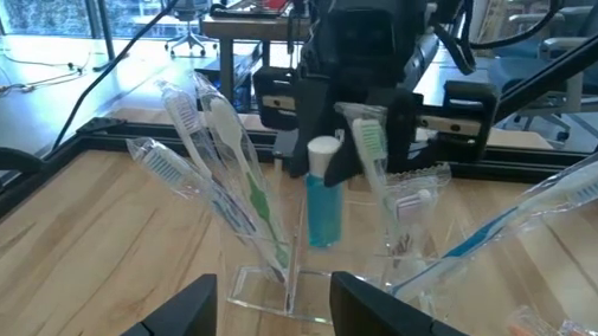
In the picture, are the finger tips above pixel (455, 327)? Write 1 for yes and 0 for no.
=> 1.
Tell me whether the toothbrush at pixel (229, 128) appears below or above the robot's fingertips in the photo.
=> The toothbrush at pixel (229, 128) appears above the robot's fingertips in the photo.
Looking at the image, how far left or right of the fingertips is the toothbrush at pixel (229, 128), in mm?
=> 19 mm to the left.
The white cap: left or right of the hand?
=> Confirmed: right.
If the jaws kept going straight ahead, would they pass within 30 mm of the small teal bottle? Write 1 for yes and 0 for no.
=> 0
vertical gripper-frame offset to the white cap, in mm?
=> That's 12 mm up, gripper frame.
